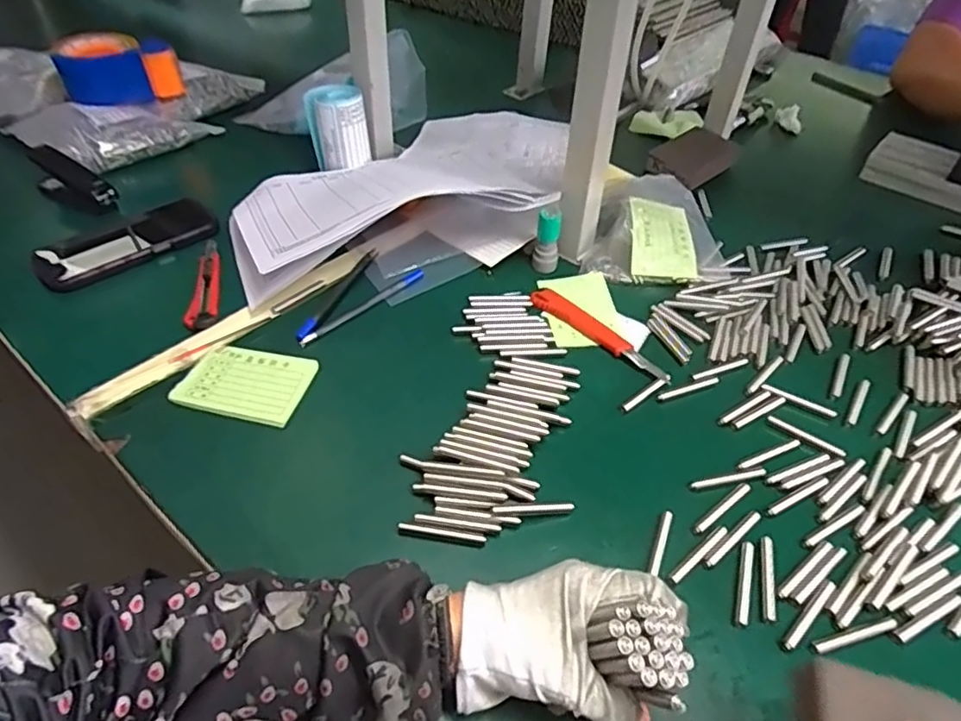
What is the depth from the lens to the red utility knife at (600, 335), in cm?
55.0
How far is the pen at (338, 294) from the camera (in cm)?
57.8
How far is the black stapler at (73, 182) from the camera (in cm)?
68.6
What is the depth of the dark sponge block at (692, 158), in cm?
76.9
